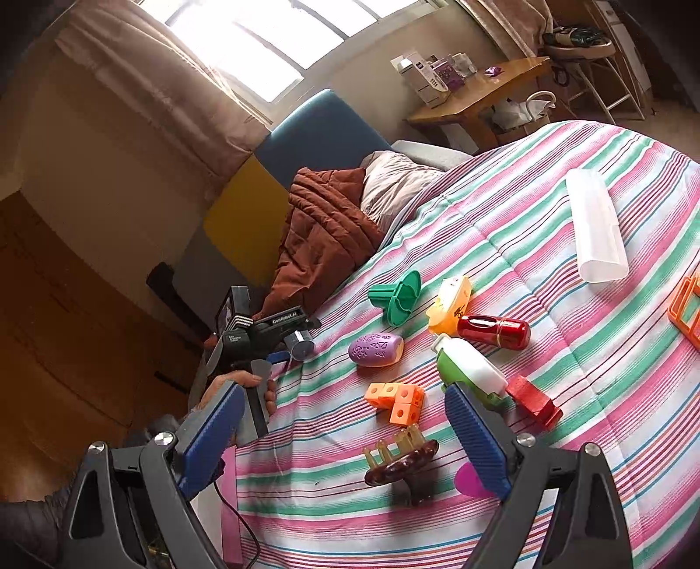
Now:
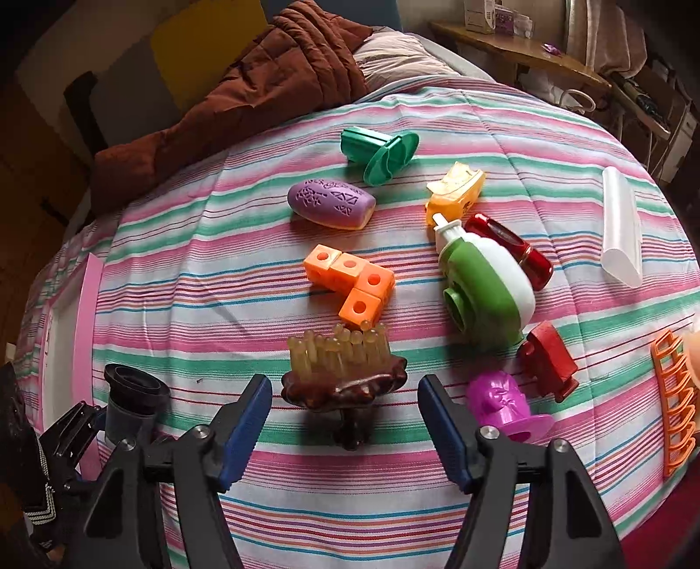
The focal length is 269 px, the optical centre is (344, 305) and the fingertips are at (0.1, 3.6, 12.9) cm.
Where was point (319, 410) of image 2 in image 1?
[384, 482]
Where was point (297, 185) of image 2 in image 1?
[351, 345]
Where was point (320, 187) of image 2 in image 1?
[364, 342]
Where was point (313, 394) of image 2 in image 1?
[376, 474]
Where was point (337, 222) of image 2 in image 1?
[381, 362]
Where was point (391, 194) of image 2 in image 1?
[413, 325]
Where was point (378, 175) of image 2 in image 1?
[399, 317]
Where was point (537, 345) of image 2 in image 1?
[517, 399]
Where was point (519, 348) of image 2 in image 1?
[514, 403]
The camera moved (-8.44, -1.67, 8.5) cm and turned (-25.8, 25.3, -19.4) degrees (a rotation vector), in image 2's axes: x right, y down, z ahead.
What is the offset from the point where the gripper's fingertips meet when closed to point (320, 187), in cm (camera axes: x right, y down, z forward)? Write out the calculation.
Same point in image 1: (364, 342)
Lens distortion: small
With the camera's turn undone = (364, 342) rotated by (25.8, -25.3, 19.4) degrees = (246, 199)
Shift in x = 246 - 320 = -74 px
Pixels from centre = 246 - 344 = -98 px
Depth = (focal length * move right - pixels from centre * move ahead) / shift = (269 * (-8.44) - (-98) * 8.5) / (-74) = (-2270.36 - (-833)) / (-74) = -1437.36 / (-74) = 19.4 cm
Right of the camera: about -1.8 cm
Down from the camera: about -9.2 cm
Offset = (right, down, depth) - fingertips = (-1.8, -9.2, 19.4) - (0.1, 3.6, 12.9) = (-1.9, -12.8, 6.5) cm
Between the fingers? no
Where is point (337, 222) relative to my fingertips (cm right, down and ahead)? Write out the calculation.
Same point in image 1: (381, 362)
Lens distortion: small
With the camera's turn undone = (381, 362) rotated by (25.8, -25.3, 19.4) degrees = (259, 227)
Shift in x = 259 - 337 = -78 px
Pixels from centre = 259 - 344 = -85 px
Depth = (focal length * move right - pixels from centre * move ahead) / shift = (269 * (-8.44) - (-85) * 8.5) / (-78) = (-2270.36 - (-722.5)) / (-78) = -1547.86 / (-78) = 19.8 cm
Right of the camera: about -0.5 cm
Down from the camera: about -6.3 cm
Offset = (right, down, depth) - fingertips = (-0.5, -6.3, 19.8) - (0.1, 3.6, 12.9) = (-0.6, -9.9, 6.9) cm
Between the fingers? no
